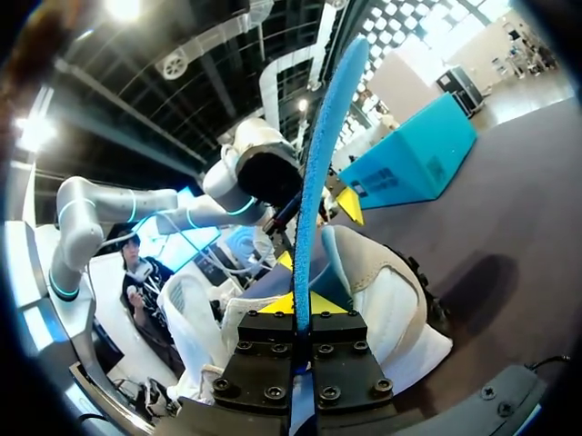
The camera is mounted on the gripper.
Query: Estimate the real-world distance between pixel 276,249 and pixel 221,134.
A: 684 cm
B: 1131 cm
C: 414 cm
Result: A
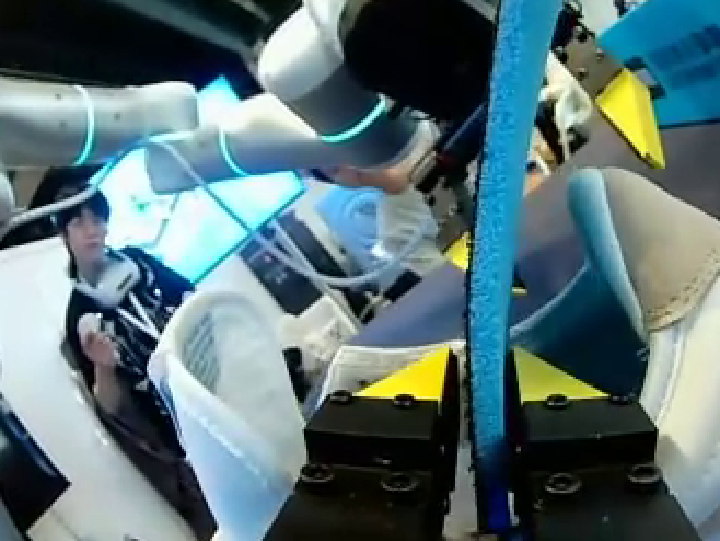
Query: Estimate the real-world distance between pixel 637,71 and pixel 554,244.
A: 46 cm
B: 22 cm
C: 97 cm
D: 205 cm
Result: B
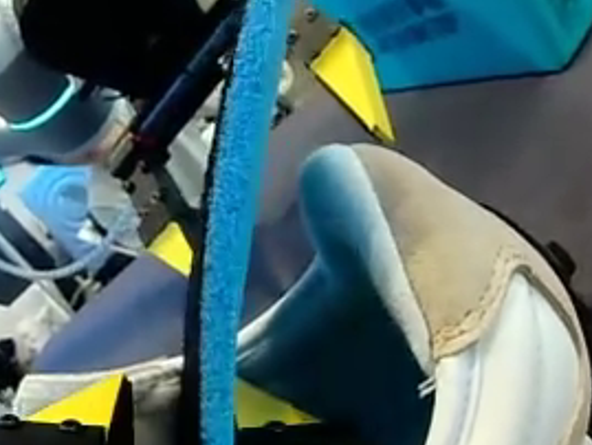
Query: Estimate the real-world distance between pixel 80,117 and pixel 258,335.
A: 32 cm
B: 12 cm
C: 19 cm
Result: A
